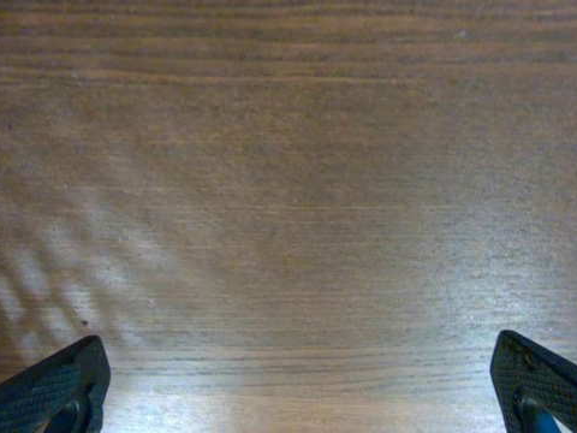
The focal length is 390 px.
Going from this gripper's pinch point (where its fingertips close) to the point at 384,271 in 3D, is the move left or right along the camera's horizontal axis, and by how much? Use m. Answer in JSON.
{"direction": "right", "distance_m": 0.043}

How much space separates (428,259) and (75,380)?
148 millimetres

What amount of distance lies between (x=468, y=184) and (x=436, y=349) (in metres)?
0.093

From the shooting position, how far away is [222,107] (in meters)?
0.159

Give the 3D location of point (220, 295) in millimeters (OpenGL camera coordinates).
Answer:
(-34, -40, -199)

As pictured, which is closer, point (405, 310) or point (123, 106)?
point (123, 106)

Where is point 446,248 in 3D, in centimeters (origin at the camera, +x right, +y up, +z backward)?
(7.3, -1.5, -17.7)

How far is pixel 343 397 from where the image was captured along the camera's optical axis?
0.224 metres

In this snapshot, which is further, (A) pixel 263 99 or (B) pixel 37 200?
(B) pixel 37 200

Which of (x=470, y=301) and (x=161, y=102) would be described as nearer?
(x=161, y=102)

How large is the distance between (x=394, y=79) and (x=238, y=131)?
6.5 cm

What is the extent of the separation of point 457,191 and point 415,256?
0.117ft

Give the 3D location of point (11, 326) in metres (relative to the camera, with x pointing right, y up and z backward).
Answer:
(-0.154, -0.061, -0.221)

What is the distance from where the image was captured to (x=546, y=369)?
7.3 cm

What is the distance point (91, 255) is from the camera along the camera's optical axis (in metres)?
0.195

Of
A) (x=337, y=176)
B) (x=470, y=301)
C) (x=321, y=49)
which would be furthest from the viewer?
(x=470, y=301)

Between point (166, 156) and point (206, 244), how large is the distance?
0.045 metres

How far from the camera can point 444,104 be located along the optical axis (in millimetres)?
150

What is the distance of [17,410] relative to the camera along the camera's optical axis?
0.068 m

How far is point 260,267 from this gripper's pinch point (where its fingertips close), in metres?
0.097

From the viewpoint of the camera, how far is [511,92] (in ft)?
0.479

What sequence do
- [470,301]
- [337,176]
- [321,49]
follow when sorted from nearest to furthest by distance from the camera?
[321,49]
[337,176]
[470,301]

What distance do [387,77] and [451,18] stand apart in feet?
0.096

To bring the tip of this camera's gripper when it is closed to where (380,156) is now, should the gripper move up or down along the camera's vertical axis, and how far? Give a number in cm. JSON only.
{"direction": "up", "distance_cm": 5.9}

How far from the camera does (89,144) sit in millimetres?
170

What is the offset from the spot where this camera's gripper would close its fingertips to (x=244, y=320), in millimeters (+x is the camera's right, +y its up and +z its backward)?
(-25, -20, -110)

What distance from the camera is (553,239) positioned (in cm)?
17.1
